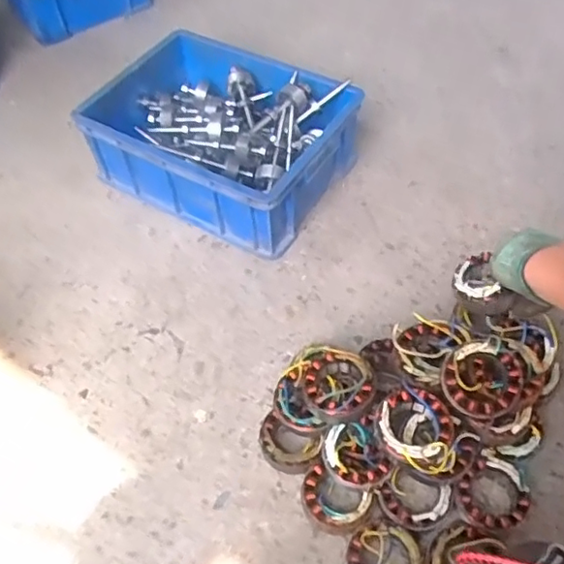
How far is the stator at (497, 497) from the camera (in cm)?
72.3
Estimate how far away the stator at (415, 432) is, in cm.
69.3
